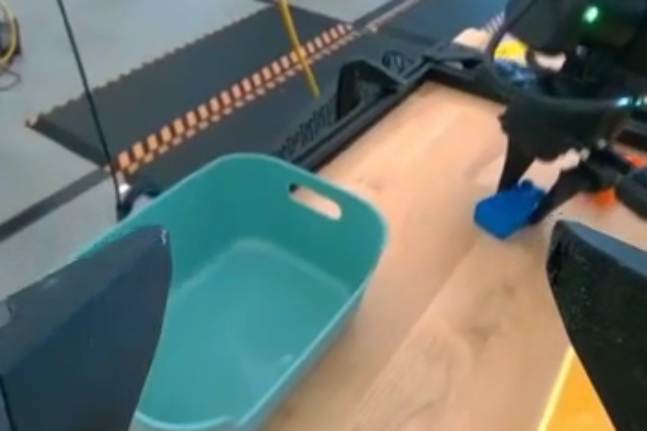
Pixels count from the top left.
Question: If the blue block @ (x=504, y=211) is the target, which direction of camera turn would correct the aim, left or right?
Answer: right

Question: To move the blue block @ (x=504, y=211) away from the middle of the image, do I slide it left or right?
Answer: right

